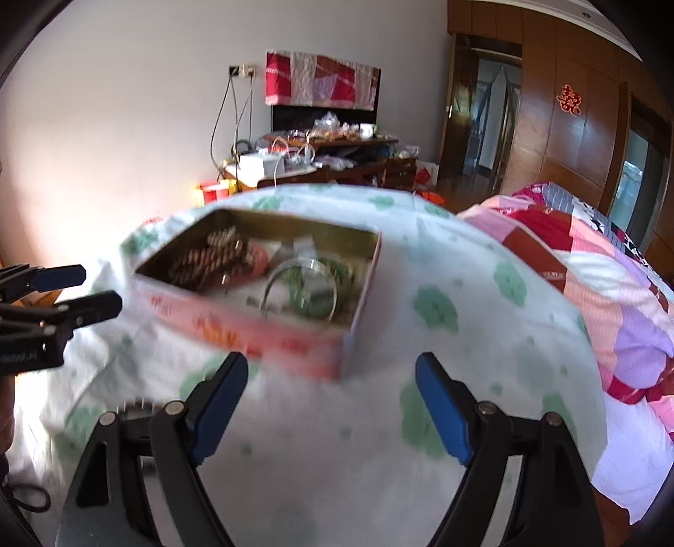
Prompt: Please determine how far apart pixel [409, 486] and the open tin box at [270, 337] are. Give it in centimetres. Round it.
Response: 13 cm

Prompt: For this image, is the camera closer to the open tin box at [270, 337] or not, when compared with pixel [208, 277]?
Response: yes

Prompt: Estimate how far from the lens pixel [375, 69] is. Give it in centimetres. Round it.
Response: 139 cm

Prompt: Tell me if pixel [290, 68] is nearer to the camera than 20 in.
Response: no

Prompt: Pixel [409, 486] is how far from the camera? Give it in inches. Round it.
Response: 4 in

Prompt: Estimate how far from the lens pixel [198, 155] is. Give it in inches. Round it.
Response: 48 in

